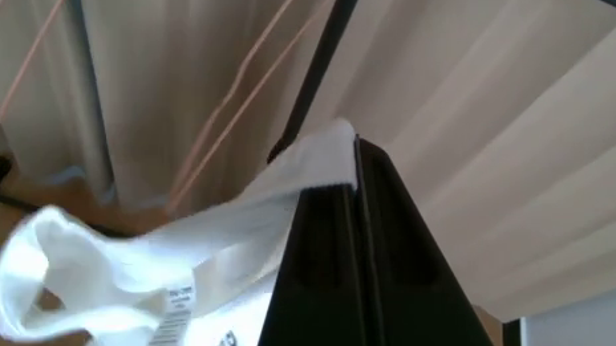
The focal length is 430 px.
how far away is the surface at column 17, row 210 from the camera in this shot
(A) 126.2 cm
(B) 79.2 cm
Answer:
A
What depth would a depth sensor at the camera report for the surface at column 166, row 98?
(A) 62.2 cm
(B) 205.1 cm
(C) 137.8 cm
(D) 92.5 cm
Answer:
D
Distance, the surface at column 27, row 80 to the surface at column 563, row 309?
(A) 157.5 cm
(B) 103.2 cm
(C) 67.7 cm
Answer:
A
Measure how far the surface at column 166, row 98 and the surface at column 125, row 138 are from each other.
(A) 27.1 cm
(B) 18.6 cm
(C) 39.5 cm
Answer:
B
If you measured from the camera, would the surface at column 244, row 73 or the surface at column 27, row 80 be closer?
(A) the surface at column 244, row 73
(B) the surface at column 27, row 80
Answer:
A
